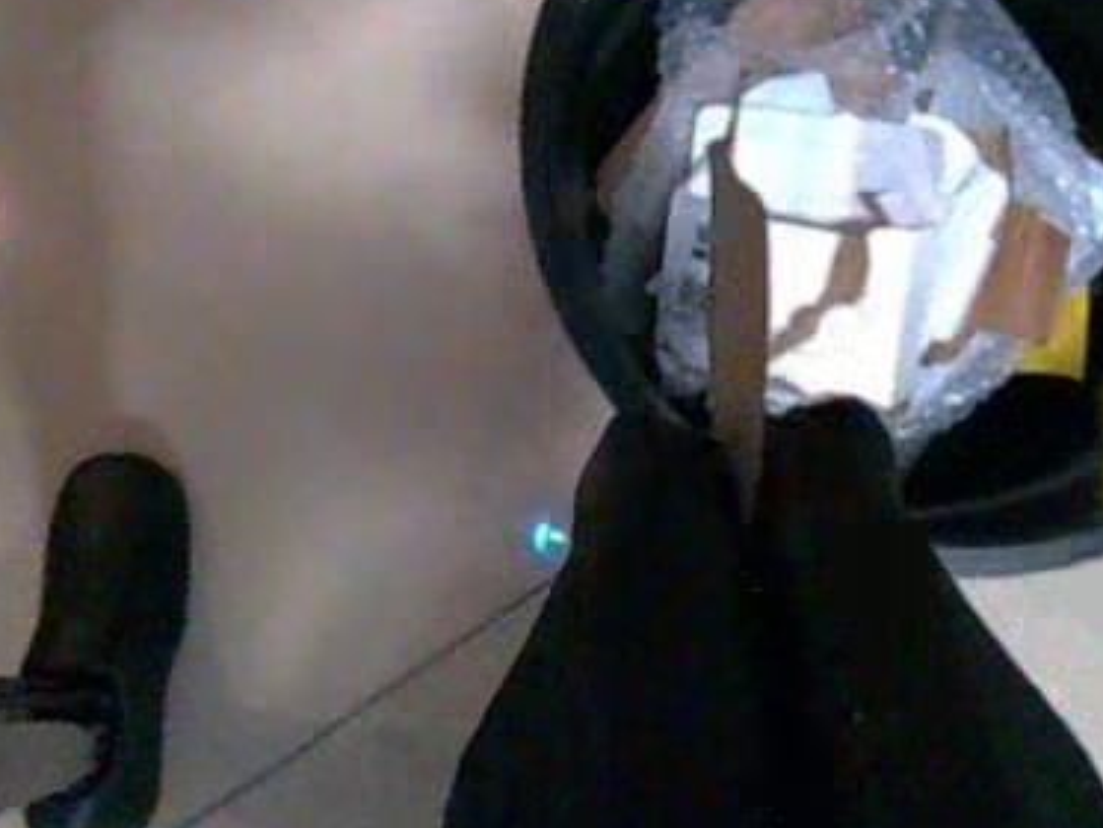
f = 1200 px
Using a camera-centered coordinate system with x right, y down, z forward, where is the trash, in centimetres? (7.8, -10.0, 42.4)
